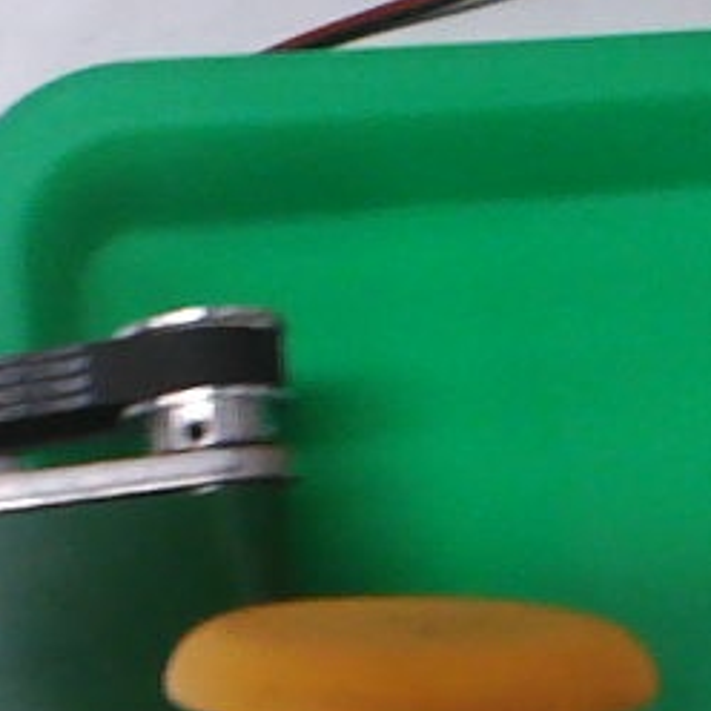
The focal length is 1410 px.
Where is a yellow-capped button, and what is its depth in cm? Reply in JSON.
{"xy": [399, 706], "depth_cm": 9.6}
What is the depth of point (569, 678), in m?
0.10
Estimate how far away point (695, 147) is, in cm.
29.8
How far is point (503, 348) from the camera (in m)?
0.30
